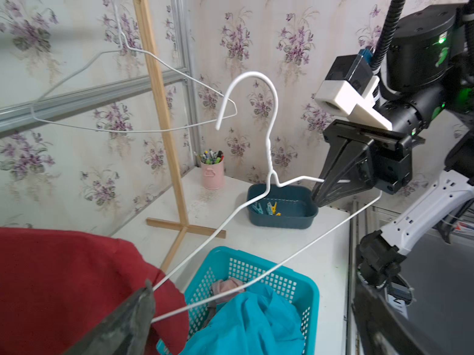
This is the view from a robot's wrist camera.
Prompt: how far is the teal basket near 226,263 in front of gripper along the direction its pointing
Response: 12.0 inches

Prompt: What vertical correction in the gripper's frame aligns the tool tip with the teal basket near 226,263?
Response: 12.3 inches down

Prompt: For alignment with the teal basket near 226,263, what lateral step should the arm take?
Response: 2.7 inches left

